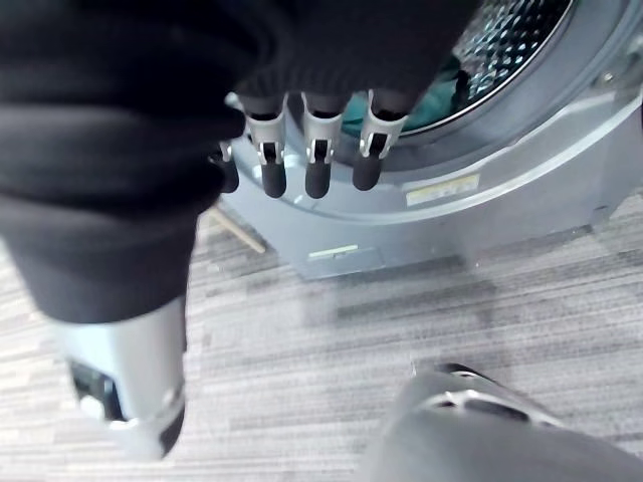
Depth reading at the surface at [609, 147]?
About 33.1 cm from the camera.
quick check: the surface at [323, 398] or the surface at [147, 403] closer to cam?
The surface at [147, 403] is closer.
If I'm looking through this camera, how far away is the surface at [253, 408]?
Approximately 60.0 cm.
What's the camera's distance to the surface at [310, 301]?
The depth is 62.3 cm.
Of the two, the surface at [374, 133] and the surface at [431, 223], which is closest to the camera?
That would be the surface at [374, 133].
